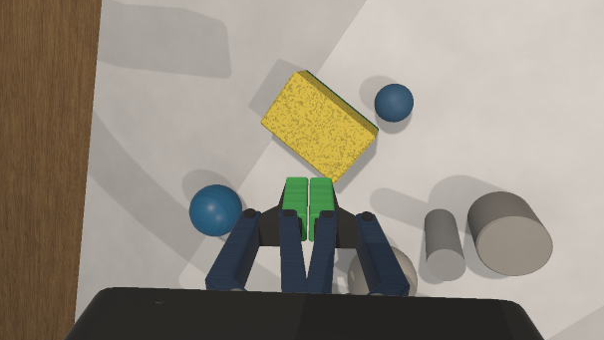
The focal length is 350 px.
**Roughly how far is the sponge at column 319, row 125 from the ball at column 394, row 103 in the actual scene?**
about 6.6 cm

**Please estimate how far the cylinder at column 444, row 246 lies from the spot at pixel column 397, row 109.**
about 11.6 cm

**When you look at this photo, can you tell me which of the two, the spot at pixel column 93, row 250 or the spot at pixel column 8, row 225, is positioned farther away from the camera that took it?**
the spot at pixel column 8, row 225

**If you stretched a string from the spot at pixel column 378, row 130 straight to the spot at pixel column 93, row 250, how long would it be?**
about 44.5 cm

